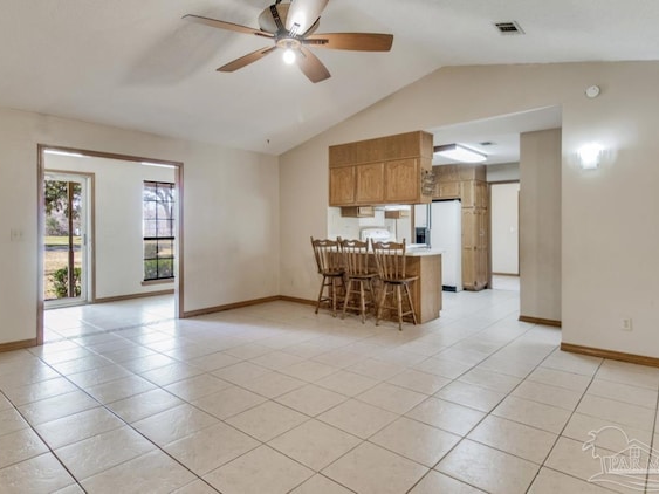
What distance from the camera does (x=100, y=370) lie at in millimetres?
3465

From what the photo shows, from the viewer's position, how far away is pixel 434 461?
2.13 m

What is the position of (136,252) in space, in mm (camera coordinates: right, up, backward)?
(-3545, -96, -7178)

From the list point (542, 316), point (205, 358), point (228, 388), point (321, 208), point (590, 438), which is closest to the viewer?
point (590, 438)

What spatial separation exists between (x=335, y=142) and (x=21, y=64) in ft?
12.7

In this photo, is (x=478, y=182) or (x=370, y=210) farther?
(x=478, y=182)

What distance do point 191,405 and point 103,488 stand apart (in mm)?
894

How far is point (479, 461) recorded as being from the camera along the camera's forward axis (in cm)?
214

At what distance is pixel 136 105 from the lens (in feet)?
14.1

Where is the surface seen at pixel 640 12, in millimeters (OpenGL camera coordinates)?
(1993, 1504, -2589)

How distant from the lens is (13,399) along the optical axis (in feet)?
9.32

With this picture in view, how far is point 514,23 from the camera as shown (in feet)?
10.4

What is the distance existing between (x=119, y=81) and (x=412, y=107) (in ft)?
11.1

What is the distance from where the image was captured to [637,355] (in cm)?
367

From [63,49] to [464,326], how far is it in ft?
16.6

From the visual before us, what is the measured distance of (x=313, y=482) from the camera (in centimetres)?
194

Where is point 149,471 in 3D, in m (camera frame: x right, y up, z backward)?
(-0.93, -1.16, -2.02)

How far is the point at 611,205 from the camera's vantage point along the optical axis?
12.3ft

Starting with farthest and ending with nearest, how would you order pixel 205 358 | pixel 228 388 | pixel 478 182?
pixel 478 182, pixel 205 358, pixel 228 388

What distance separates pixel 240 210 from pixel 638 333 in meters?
5.10

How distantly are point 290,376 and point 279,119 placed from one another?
3.51m

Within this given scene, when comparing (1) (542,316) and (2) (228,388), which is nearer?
(2) (228,388)

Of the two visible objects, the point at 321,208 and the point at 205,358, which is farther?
the point at 321,208
